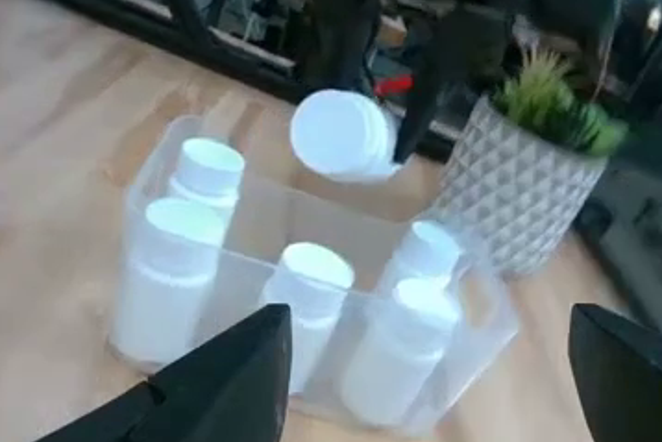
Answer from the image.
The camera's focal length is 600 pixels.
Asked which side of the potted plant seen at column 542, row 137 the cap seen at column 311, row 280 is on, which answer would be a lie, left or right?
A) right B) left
A
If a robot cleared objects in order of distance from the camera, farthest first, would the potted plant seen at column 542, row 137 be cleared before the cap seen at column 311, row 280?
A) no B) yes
B
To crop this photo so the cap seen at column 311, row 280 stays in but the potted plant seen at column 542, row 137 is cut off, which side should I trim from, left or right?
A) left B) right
B
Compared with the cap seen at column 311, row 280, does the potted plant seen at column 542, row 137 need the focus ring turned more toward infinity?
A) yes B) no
A
